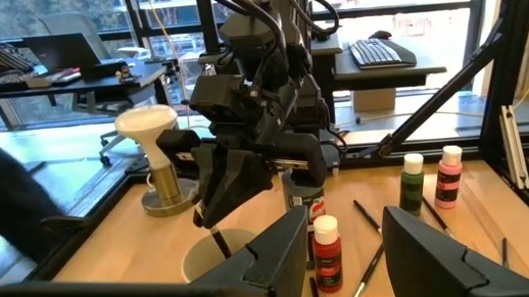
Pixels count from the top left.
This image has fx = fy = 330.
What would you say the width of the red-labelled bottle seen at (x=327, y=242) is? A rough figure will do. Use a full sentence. The red-labelled bottle seen at (x=327, y=242) measures 29 millimeters across.
